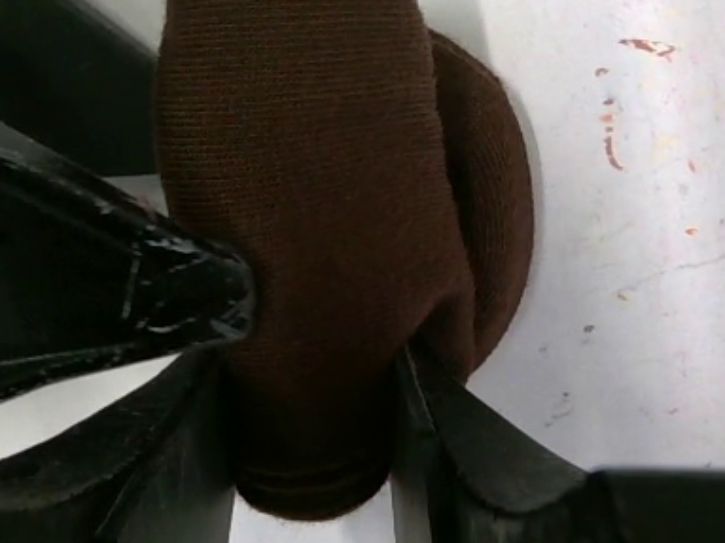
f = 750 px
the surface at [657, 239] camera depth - 5 in.
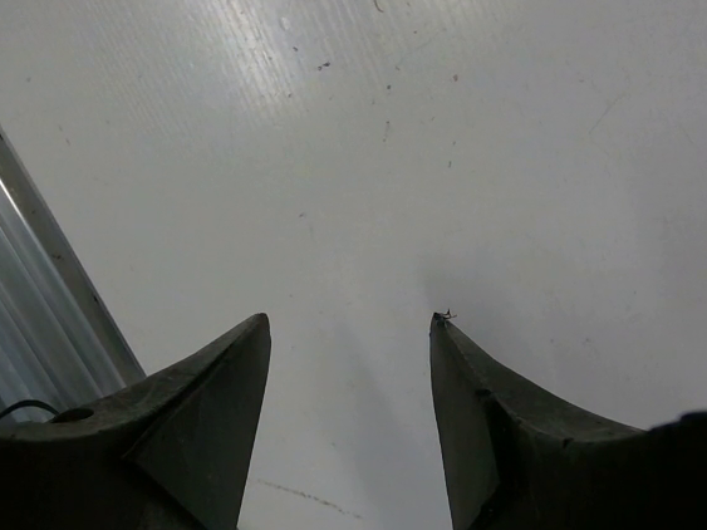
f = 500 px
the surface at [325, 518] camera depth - 12 in.
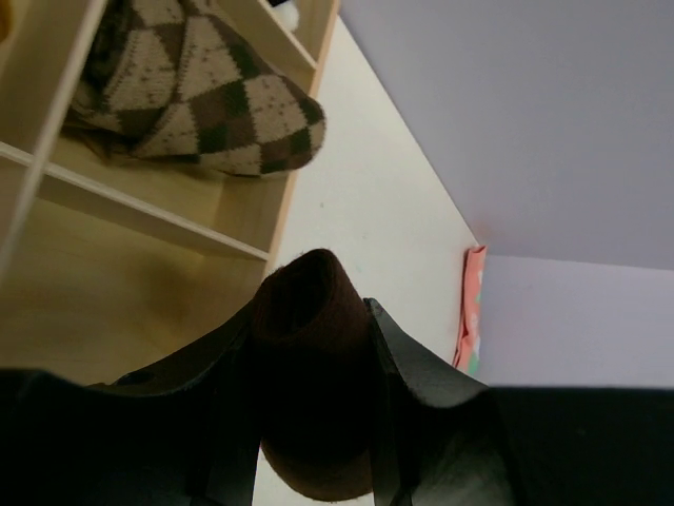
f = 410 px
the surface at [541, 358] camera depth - 31 in.
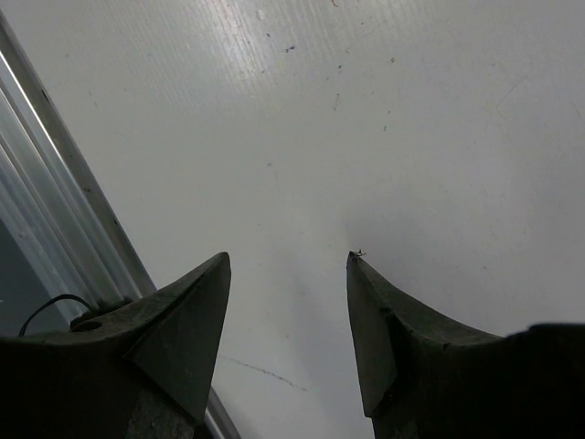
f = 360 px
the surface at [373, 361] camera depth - 4 in.
